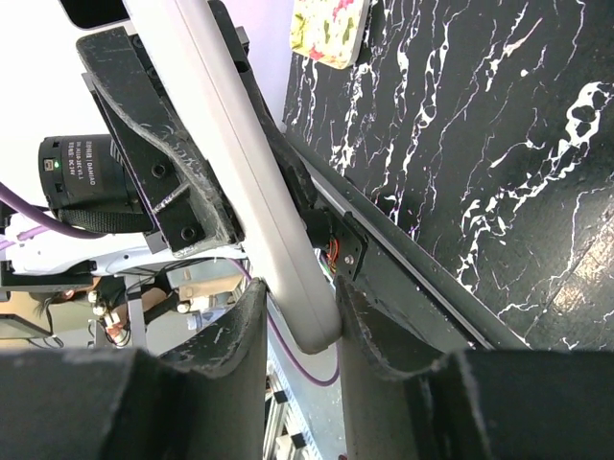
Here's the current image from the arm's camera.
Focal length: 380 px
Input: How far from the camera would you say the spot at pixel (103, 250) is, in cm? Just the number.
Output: 40
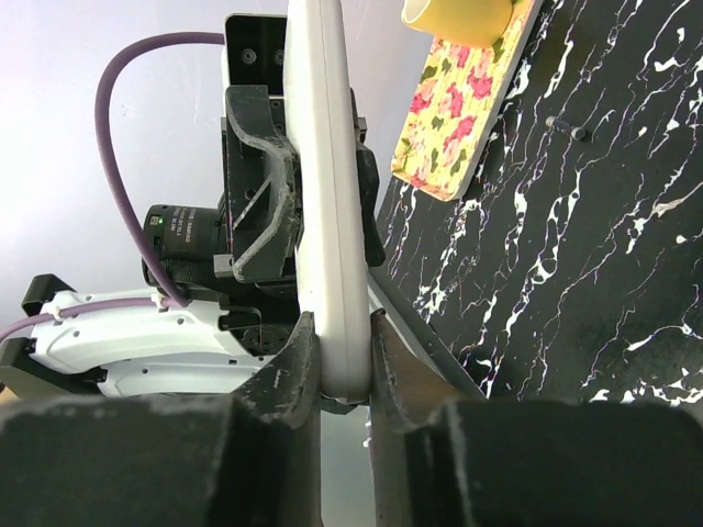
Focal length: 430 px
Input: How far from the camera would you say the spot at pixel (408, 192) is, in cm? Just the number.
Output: 65
